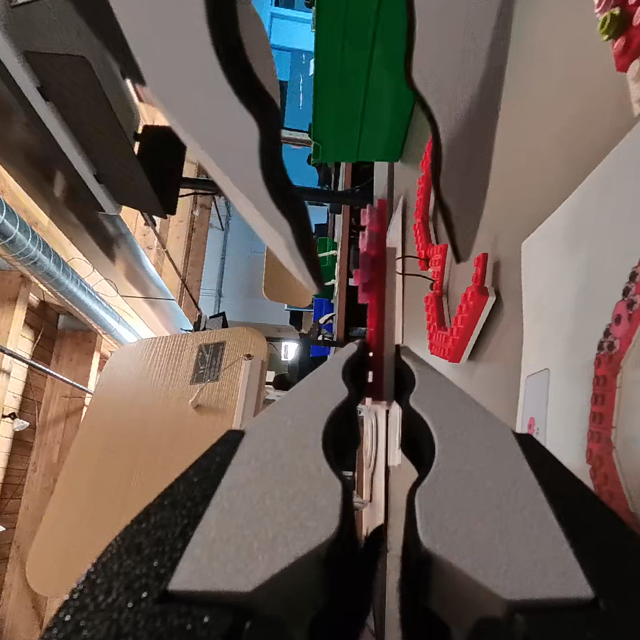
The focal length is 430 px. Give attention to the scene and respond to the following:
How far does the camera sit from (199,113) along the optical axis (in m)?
0.112

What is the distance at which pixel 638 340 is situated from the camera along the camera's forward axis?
10.5 cm

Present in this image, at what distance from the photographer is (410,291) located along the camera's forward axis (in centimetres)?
40.9

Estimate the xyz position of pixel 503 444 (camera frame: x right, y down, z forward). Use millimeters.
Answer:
(39, 27, 84)

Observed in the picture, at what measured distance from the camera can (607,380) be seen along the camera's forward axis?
113mm

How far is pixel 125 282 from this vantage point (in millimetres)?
4670

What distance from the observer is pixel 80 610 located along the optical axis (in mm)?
60

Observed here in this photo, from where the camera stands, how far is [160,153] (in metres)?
0.793

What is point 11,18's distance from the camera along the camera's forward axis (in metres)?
0.521

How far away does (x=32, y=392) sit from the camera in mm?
4368

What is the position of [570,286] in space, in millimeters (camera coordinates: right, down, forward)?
(87, -10, 143)

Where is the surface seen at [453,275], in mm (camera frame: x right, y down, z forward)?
(90, -26, 282)
